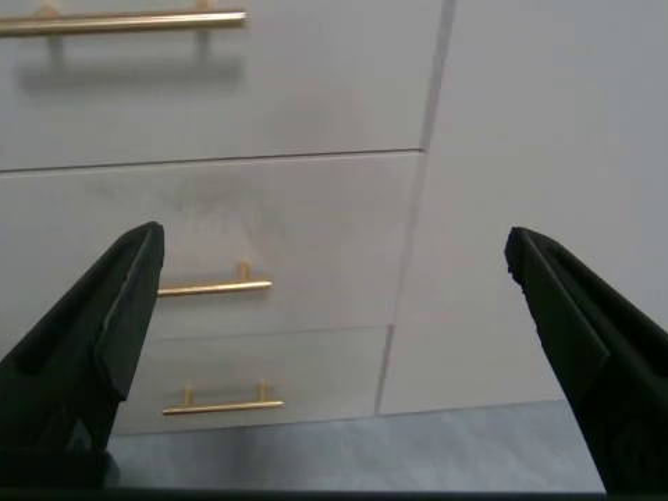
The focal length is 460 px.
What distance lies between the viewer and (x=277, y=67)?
29.8cm

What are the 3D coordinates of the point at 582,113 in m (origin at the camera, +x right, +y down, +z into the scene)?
(0.192, -0.107, 0.362)

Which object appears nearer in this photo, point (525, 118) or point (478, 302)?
point (525, 118)

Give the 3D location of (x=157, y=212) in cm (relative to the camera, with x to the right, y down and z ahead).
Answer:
(-14.6, -3.2, 36.8)

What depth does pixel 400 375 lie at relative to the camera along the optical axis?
634 mm

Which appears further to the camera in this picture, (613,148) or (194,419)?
(194,419)

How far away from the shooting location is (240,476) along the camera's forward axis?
2.233ft

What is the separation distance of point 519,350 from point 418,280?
0.240 metres

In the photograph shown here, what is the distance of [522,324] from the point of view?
1.908 ft

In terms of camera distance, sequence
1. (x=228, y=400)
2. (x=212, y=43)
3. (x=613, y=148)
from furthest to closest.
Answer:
(x=228, y=400), (x=613, y=148), (x=212, y=43)

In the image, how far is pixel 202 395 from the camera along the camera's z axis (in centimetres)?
60.5

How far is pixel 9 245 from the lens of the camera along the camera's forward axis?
36.9 cm

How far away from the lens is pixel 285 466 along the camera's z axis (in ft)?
2.271

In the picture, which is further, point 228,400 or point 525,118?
point 228,400

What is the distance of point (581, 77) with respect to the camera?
1.110 feet

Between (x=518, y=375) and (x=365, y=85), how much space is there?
0.537 m

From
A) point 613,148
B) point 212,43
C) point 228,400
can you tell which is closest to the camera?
point 212,43

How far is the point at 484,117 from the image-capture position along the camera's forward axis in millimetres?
351

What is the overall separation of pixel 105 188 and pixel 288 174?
0.473ft

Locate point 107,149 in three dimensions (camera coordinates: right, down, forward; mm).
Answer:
(-165, -74, 320)

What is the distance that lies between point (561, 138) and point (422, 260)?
164mm

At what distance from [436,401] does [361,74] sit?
55.7 centimetres

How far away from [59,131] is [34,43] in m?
0.061
